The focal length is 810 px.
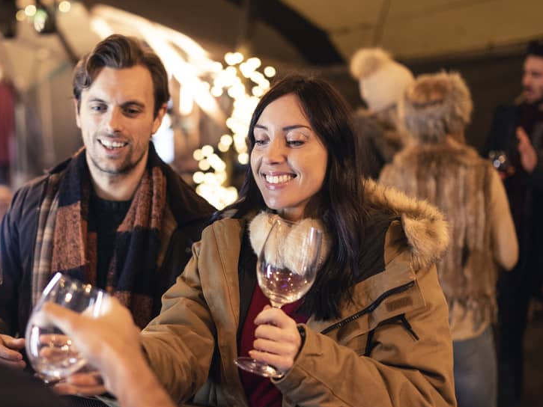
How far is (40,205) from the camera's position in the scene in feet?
8.38

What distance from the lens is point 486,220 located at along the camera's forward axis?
3600 mm

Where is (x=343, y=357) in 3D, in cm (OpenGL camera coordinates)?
(15, -32, -171)

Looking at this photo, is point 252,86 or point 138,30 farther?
point 138,30

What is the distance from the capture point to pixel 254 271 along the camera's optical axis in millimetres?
2032

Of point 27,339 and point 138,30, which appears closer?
point 27,339

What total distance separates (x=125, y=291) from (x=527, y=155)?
8.41ft

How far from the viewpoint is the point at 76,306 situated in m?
1.27

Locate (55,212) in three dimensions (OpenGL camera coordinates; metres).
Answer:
(-0.68, -0.03, -2.50)

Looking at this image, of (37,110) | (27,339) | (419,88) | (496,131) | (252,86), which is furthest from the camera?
(37,110)

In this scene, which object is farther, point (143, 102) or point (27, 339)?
point (143, 102)

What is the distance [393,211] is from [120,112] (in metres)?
0.91

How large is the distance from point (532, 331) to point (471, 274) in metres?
2.91

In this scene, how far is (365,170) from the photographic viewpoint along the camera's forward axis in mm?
2471

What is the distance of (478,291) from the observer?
3598 millimetres

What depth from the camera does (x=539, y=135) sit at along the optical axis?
445 cm

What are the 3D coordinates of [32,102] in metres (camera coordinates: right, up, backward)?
(-3.94, 1.67, -13.10)

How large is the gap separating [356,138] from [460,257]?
5.54 ft

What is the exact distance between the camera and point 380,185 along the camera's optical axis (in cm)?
217

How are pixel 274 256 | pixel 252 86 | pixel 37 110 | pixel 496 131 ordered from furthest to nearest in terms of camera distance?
pixel 37 110 > pixel 252 86 > pixel 496 131 > pixel 274 256

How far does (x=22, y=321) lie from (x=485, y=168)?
6.93ft

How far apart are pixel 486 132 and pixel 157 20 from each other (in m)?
3.21

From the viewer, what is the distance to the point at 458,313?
355 cm
